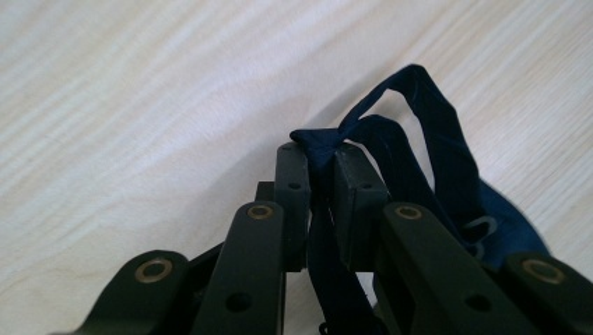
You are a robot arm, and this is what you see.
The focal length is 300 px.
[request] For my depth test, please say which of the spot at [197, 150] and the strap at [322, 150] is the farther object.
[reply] the spot at [197, 150]
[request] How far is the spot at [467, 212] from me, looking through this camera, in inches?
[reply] 3.9 inches
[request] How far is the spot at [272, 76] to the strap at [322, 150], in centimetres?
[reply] 4.5 centimetres
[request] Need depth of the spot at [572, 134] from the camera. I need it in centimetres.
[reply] 12.4 centimetres
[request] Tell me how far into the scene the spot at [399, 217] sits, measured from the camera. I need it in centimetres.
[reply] 7.3 centimetres
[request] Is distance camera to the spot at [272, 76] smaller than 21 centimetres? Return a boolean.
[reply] true
